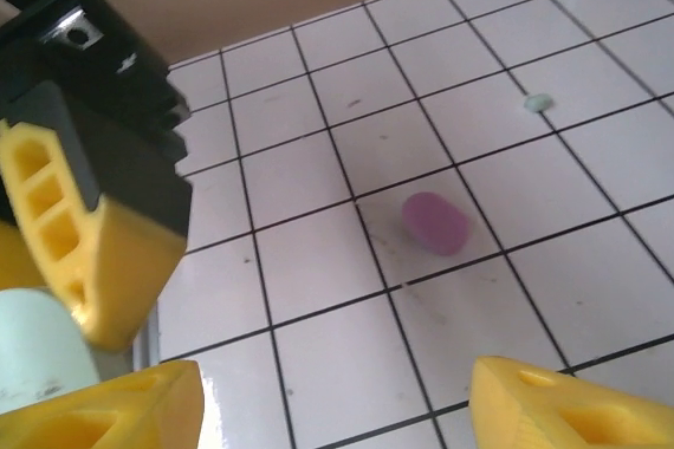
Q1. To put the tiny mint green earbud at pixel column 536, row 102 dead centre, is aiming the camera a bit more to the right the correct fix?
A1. Yes.

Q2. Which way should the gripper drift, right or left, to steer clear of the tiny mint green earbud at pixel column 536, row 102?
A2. Left.

